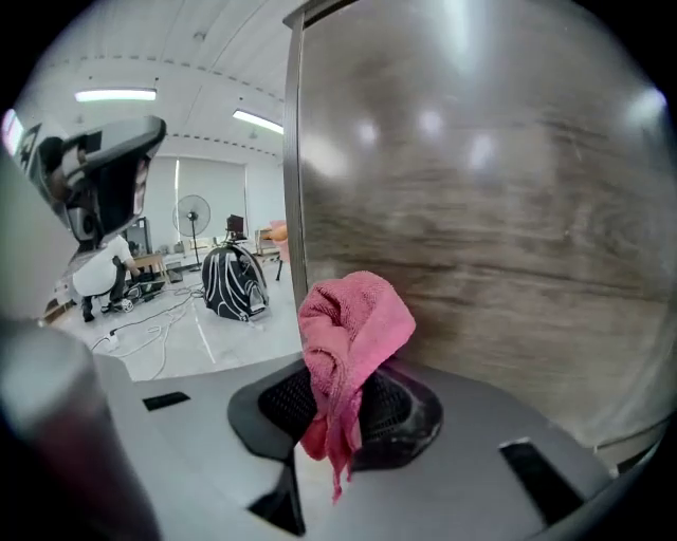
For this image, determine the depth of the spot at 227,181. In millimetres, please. 3186 millimetres.
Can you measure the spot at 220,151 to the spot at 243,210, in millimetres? 1600 millimetres.
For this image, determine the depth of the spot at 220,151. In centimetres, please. 271 centimetres.
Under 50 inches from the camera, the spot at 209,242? No.
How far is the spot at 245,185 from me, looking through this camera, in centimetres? 348 centimetres.
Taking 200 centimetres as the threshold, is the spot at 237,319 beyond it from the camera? No.
